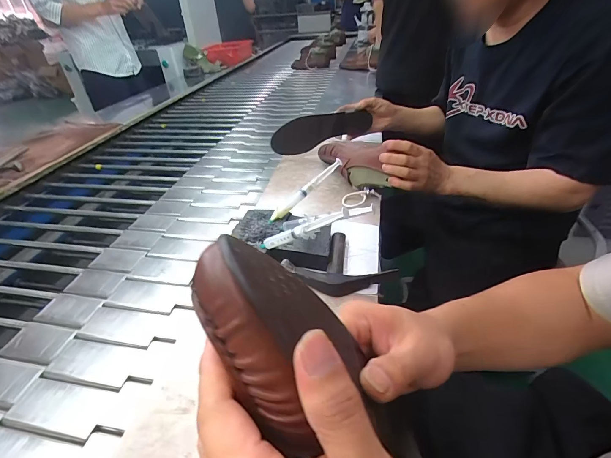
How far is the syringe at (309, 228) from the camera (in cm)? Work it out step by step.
Edge pixels: (266, 238), (349, 213)
True size ≈ 12.2 cm
Size in pixels = sqrt((349 - 266)^2 + (238 - 213)^2) = 87 px
Focal length ≈ 340 px
Distance from the camera = focal length * true size / size in pixels = 340 * 12.2 / 87 = 47.7 cm
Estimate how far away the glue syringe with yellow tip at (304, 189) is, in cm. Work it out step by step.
Edge pixels: (270, 220), (341, 161)
True size ≈ 16.1 cm
Size in pixels = sqrt((341 - 270)^2 + (220 - 161)^2) = 92 px
Distance from the camera = focal length * true size / size in pixels = 340 * 16.1 / 92 = 59.5 cm
